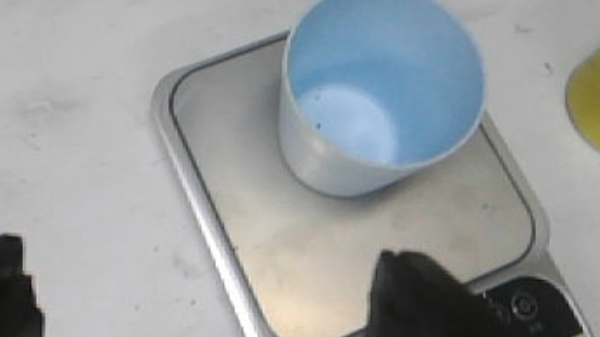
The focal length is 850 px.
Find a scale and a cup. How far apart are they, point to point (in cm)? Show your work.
Scale: pixel (296, 251), depth ≈ 37.2 cm
Cup: pixel (381, 98), depth ≈ 38.0 cm
Difference across the image ≈ 7.7 cm
Depth difference = 38.0 - 37.2 = 0.8 cm
Straight-line distance = √(difference across the image² + depth difference²) = √(7.7² + 0.8²) = 7.7 cm
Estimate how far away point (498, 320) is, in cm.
9.5
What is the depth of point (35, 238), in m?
0.400
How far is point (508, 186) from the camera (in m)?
0.393
